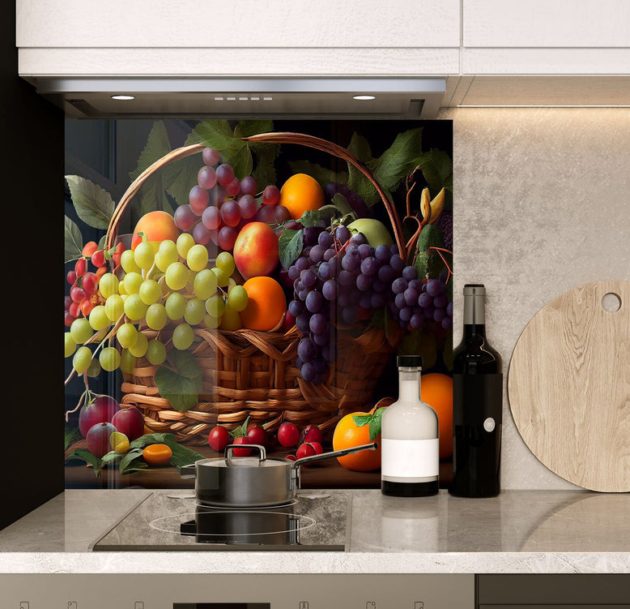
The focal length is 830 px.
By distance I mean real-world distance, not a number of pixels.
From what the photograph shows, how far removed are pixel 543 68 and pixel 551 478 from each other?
0.86m

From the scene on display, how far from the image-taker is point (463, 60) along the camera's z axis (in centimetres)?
146

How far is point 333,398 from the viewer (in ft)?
5.98

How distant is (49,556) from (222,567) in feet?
0.86

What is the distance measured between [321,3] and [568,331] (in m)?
0.85

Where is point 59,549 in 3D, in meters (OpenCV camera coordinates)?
(-0.39, 0.38, 1.29)

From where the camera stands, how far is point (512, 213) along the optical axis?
1825mm

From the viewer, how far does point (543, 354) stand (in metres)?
1.79

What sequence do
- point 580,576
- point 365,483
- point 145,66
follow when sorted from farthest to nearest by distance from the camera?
point 365,483, point 145,66, point 580,576

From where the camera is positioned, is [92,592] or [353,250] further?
[353,250]

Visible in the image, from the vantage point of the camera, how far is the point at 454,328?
183 centimetres

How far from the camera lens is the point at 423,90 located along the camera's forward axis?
1.51 meters

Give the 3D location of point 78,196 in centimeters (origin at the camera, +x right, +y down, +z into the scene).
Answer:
(-52, -24, 185)

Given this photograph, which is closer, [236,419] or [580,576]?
[580,576]

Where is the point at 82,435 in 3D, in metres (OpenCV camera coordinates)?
(-0.51, 0.29, 1.83)

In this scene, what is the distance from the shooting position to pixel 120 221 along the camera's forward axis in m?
1.85

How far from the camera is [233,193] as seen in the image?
1.84 meters

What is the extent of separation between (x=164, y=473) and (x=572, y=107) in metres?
1.20

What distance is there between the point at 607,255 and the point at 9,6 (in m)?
1.28

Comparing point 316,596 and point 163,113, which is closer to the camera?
point 316,596

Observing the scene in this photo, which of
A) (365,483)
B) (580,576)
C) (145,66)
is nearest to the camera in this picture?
(580,576)

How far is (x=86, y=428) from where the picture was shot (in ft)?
6.02

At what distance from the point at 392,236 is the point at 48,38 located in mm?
788
